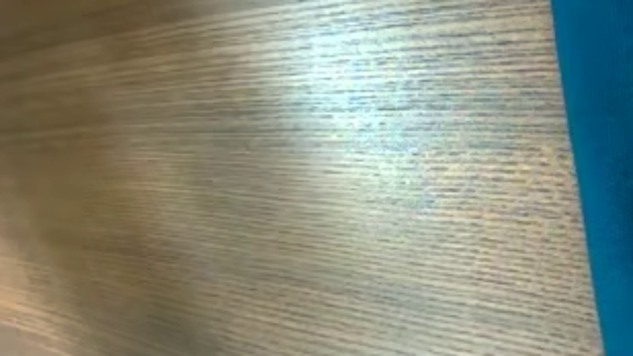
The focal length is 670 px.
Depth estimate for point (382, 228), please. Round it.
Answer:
Estimated at 8 inches.
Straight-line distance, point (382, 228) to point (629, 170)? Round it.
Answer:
Just about 3 inches.
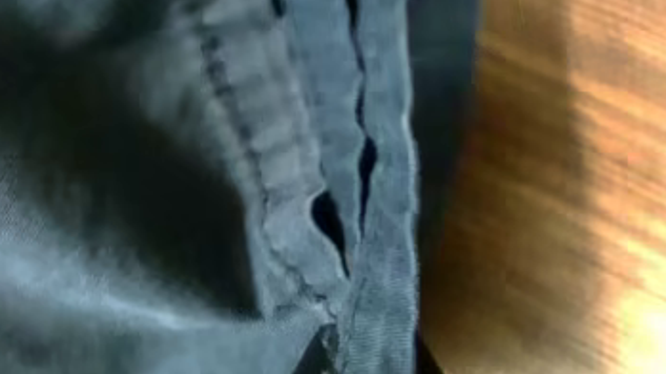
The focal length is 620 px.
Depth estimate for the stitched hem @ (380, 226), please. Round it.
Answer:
Estimated at 4 inches.
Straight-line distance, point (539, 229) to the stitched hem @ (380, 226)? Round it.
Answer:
Just about 1 inch.
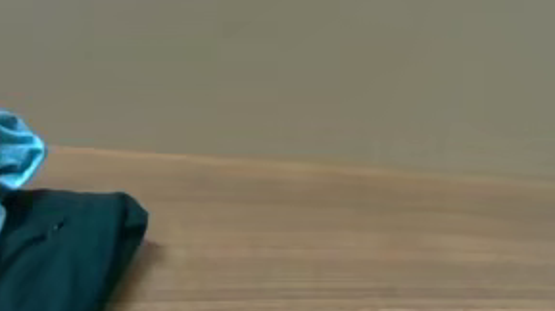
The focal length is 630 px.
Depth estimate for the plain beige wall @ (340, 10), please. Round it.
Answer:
Estimated at 23 inches.
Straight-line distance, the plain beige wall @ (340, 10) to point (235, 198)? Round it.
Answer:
Just about 8 inches.
